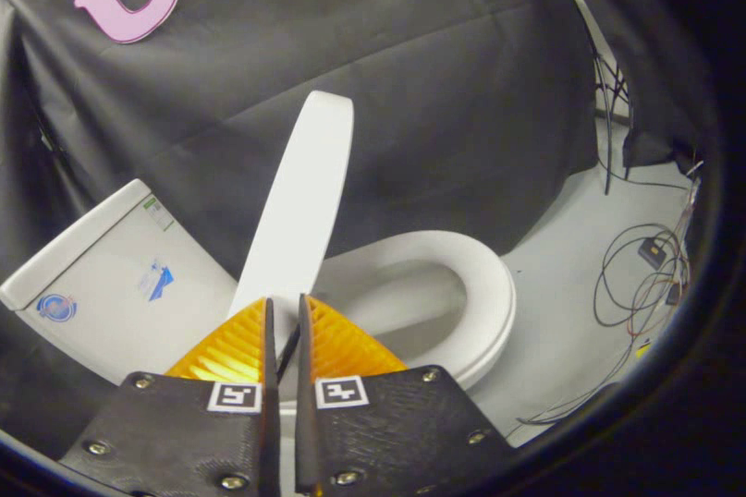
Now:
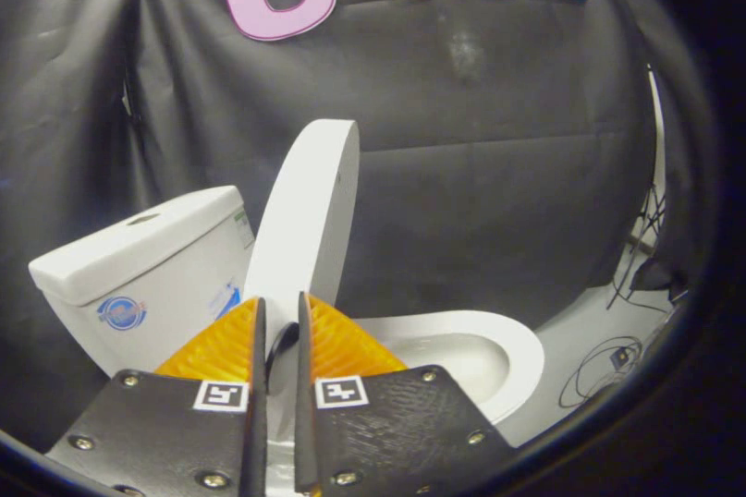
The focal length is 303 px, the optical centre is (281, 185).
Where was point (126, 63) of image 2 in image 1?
[32, 106]
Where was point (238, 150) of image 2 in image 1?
[154, 145]
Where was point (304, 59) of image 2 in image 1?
[173, 44]
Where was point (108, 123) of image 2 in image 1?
[34, 164]
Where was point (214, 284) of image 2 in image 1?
[137, 269]
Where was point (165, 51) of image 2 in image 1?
[60, 82]
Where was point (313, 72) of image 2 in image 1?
[183, 53]
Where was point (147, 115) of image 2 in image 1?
[65, 145]
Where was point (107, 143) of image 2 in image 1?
[40, 179]
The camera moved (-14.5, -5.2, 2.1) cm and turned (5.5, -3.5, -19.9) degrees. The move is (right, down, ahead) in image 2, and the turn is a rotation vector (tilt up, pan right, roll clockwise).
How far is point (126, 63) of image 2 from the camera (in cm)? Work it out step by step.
Same point in image 1: (32, 106)
Lens distortion: too large to triangulate
Estimated depth ≈ 71.0 cm
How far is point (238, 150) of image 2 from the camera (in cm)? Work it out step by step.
Same point in image 1: (154, 145)
Lens distortion: too large to triangulate
Estimated depth ≈ 79.1 cm
